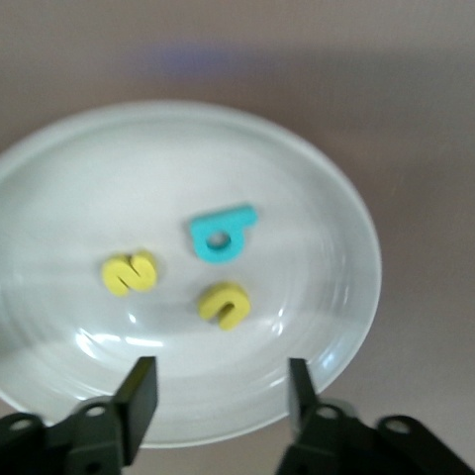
What is the full left/right, up/down, forward/back move of the jaws toward the beige plate near (21, 198)?
[A] left by 8.1 centimetres, up by 7.7 centimetres and back by 0.2 centimetres
[B] right by 8.1 centimetres, down by 7.7 centimetres and back by 0.2 centimetres
[C] right by 8.1 centimetres, up by 7.7 centimetres and back by 0.2 centimetres
[D] left by 8.1 centimetres, down by 7.7 centimetres and back by 0.2 centimetres
Answer: A
